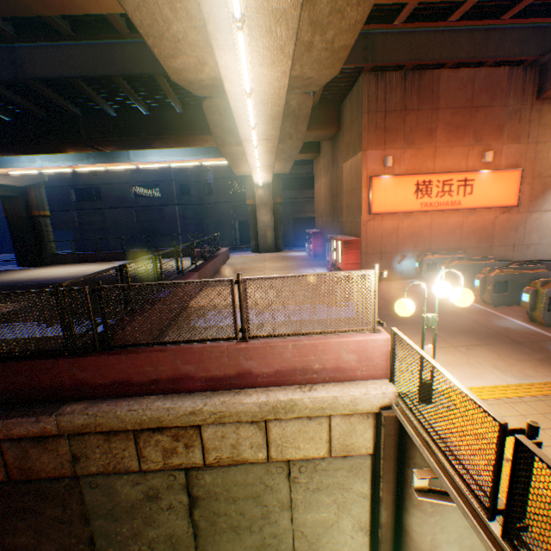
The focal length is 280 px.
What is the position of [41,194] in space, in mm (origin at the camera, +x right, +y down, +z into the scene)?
(-21476, -7475, 25312)

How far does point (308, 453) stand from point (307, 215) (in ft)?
111

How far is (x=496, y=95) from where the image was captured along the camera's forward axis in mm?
11695

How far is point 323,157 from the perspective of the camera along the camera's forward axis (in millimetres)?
19484

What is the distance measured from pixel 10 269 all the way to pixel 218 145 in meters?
24.3

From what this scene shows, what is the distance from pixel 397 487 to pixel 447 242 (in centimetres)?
1110

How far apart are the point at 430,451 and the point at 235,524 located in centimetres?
428

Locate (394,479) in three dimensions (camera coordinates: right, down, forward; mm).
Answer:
(2220, 3807, 5129)

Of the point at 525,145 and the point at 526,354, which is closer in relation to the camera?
the point at 526,354

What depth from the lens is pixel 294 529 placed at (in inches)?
224

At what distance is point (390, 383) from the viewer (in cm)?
509

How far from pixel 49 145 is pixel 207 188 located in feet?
76.8

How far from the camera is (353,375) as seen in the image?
5.21m

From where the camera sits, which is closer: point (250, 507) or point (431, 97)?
point (250, 507)

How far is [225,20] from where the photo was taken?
425 centimetres

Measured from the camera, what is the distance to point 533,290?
7250 millimetres

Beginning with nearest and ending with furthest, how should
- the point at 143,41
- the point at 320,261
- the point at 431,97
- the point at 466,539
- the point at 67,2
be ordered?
the point at 466,539 → the point at 67,2 → the point at 143,41 → the point at 431,97 → the point at 320,261

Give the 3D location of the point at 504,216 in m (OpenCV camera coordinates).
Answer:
(10.61, -2.73, 12.73)

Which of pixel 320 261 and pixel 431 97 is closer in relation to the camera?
pixel 431 97

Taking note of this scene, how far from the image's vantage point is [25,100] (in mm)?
13070

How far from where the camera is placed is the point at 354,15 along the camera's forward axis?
519 cm

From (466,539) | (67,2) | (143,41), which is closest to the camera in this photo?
(466,539)

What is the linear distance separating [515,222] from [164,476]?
16534 millimetres
